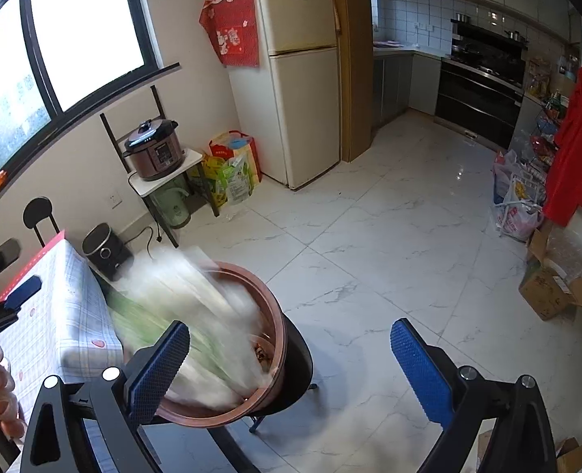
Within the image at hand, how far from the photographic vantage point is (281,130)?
1276mm

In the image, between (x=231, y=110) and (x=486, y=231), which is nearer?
(x=486, y=231)

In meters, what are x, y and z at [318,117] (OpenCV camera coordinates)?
(0.163, -0.710, 1.359)

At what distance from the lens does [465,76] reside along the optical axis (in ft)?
5.33

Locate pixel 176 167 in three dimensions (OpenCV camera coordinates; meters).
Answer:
(-0.586, -0.360, 1.154)

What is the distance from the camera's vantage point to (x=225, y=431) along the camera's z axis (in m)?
0.71

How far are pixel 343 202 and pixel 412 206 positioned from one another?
437mm

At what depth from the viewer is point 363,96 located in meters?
1.48

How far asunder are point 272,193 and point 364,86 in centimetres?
99.0

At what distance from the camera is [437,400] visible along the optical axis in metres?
0.06

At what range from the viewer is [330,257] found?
1.23 meters

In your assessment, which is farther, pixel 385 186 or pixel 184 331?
pixel 385 186

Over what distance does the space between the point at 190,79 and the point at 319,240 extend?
127.4cm

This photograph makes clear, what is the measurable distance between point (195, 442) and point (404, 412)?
31.61 inches

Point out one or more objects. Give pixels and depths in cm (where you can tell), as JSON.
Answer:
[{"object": "bin", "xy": [277, 333], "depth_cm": 30.9}, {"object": "blurred bag", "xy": [192, 305]}]

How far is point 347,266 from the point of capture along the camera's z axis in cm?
118.1

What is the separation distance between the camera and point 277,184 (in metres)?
1.66
